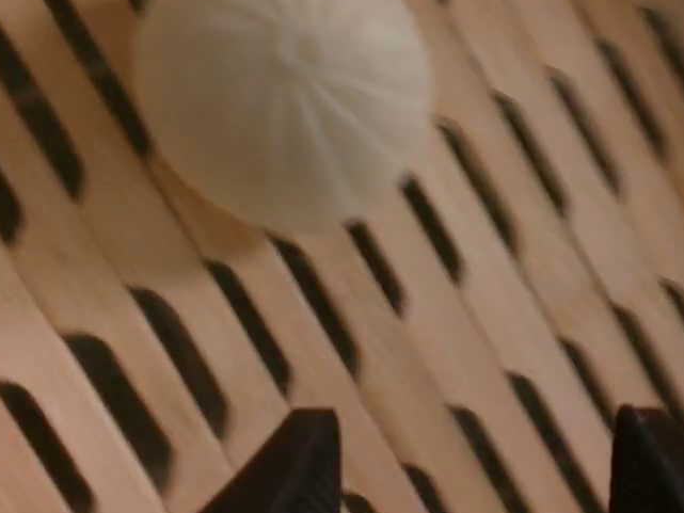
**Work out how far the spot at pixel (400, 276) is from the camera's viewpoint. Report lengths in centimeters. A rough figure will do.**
19 centimeters

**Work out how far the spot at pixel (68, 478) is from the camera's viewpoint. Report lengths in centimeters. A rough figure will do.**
19 centimeters

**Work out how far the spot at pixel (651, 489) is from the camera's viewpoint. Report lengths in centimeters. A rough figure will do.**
9 centimeters

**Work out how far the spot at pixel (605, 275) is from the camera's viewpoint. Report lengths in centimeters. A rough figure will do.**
20 centimeters

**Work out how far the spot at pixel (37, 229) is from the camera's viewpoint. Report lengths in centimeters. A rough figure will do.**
18 centimeters

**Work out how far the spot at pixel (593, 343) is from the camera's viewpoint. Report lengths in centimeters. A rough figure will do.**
20 centimeters

